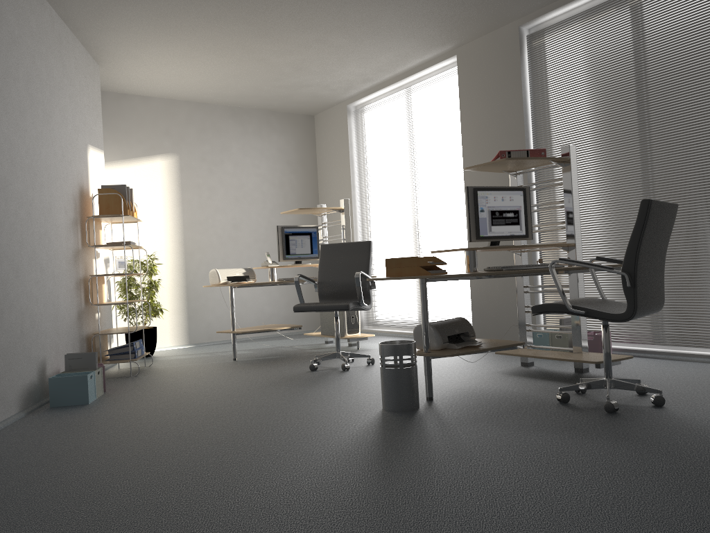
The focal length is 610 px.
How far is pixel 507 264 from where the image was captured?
5807 millimetres

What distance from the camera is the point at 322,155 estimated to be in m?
8.43

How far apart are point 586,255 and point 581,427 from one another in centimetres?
266

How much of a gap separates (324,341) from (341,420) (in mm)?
3881

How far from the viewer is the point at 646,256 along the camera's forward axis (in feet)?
10.1

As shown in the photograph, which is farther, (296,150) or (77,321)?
(296,150)

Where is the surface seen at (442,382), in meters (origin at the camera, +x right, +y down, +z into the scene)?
(0.59, 0.78, 4.17)

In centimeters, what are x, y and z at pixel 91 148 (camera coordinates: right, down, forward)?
(-246, -110, 575)

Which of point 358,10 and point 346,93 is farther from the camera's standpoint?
point 346,93

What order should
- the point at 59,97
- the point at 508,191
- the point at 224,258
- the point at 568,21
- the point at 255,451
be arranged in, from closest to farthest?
the point at 255,451, the point at 508,191, the point at 59,97, the point at 568,21, the point at 224,258

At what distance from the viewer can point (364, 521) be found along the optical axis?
1.90 metres

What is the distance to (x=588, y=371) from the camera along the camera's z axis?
423 centimetres

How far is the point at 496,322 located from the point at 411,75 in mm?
2902

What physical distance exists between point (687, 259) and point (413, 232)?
126 inches

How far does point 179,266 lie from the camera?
7377 mm

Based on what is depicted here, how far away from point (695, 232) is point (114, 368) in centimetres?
505

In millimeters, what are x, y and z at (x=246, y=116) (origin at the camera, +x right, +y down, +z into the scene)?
(-1405, -1935, 7961)

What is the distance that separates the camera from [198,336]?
294 inches

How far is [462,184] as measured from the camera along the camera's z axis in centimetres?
635

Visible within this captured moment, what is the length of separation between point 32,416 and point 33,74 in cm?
237

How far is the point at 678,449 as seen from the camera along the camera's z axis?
243 cm

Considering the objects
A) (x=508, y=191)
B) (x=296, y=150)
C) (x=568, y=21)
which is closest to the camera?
(x=508, y=191)
